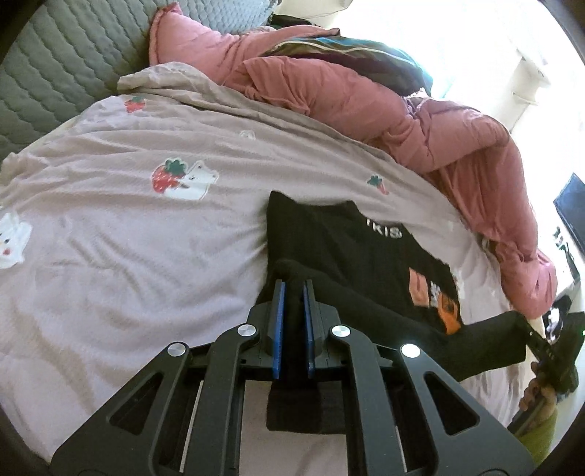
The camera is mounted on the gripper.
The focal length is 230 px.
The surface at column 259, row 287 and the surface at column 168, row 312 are 10 centimetres apart.
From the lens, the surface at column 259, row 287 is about 24 centimetres away.
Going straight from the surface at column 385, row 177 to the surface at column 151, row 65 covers 70 centimetres.
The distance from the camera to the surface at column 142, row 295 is 17 centimetres.
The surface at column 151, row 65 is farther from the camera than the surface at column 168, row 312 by 21 centimetres.
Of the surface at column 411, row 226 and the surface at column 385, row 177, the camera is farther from the surface at column 385, row 177.
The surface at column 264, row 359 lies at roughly 7 centimetres from the camera.
